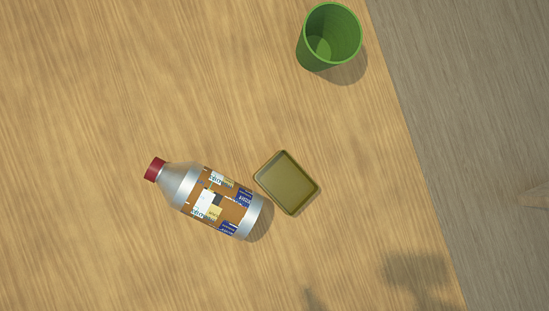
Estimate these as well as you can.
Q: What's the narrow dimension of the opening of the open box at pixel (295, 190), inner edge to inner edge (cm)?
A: 5.5cm
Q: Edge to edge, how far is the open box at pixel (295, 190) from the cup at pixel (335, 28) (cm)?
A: 11.9cm
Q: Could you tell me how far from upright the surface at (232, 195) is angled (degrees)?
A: 61°
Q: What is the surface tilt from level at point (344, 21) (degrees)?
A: 81°
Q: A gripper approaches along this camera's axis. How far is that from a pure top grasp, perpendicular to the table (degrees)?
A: 13°
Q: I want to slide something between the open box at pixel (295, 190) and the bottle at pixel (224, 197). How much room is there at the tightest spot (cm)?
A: 1.0cm
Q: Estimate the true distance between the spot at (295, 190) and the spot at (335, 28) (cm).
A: 23.1cm
